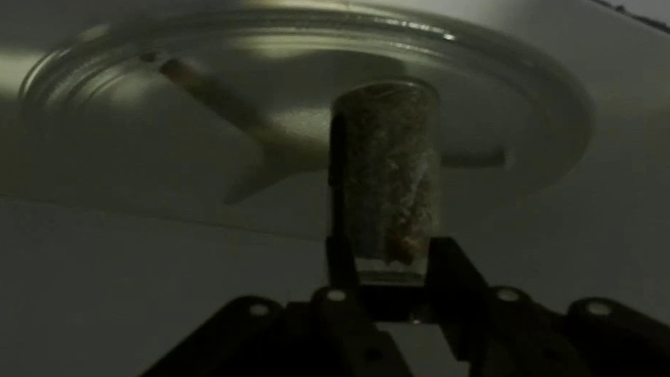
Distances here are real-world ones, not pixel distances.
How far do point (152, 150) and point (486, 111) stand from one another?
17.0 centimetres

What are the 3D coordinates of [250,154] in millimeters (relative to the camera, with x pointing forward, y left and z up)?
(287, 46, 18)

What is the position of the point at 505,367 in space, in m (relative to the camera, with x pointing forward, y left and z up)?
(0.104, -0.033, -0.035)

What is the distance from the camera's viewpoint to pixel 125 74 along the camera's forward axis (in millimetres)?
202

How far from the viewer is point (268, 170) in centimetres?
31.2

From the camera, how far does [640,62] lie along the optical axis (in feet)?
0.66

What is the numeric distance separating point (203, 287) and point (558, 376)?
1.221ft

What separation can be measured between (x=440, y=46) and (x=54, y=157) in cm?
21.9

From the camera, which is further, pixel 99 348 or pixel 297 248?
pixel 297 248

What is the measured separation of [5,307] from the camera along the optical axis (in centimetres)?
35.2

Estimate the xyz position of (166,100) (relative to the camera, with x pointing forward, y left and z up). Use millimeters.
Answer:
(225, 73, 38)

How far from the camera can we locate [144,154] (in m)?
0.29

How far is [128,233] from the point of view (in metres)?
0.41

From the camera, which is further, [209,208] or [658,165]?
[209,208]

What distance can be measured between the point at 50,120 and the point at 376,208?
0.521 feet

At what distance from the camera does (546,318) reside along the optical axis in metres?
0.12

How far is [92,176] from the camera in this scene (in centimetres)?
31.9

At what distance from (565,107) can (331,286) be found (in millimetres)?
156

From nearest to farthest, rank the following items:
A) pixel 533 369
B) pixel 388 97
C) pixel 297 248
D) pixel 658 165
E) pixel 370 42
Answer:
1. pixel 533 369
2. pixel 370 42
3. pixel 388 97
4. pixel 658 165
5. pixel 297 248

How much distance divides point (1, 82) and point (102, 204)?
184 millimetres

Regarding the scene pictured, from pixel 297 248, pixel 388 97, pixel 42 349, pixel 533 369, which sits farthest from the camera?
pixel 297 248

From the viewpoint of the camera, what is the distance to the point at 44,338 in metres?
0.36

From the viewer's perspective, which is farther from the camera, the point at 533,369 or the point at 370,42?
the point at 370,42
